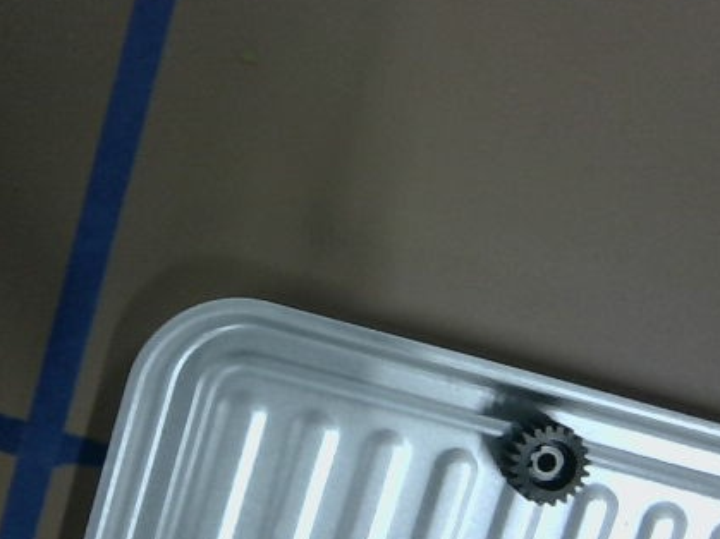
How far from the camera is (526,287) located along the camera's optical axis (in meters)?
0.216

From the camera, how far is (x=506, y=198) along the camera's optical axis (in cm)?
21.5

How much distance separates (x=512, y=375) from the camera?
0.683 feet

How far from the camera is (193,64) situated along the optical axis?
0.677 feet

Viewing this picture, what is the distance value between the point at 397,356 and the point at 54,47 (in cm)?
11.9

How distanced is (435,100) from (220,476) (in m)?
0.115

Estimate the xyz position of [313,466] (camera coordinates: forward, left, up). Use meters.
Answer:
(0.213, 0.013, -0.053)

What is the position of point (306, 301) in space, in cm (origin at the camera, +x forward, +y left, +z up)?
(21.2, 1.4, -0.8)

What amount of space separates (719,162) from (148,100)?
152 mm

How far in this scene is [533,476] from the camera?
20.9 cm

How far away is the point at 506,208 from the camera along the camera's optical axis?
0.705 ft

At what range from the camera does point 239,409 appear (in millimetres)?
211

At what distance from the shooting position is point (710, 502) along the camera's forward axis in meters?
0.222

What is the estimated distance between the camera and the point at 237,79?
0.681 ft

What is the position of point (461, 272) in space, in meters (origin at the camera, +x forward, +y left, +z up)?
(0.215, -0.027, -0.001)

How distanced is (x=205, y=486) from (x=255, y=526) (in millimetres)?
17

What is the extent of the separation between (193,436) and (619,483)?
117 millimetres

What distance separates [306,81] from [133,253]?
0.064 m
